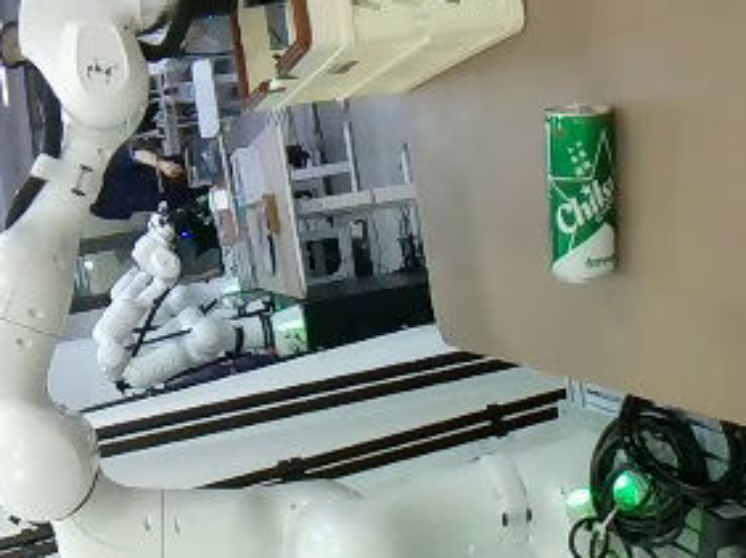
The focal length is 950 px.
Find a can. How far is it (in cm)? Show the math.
Pixel: (575, 130)
Edges: (578, 106), (584, 280)
Apparent span = sqrt((584 - 578)^2 + (280 - 106)^2) = 174 px
Actual span: about 13.6 cm
Depth = focal length * actual span / apparent span = 950 * 13.6 / 174 = 74.3 cm
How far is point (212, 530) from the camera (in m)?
0.973
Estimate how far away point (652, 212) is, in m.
0.687
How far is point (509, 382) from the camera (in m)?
1.842
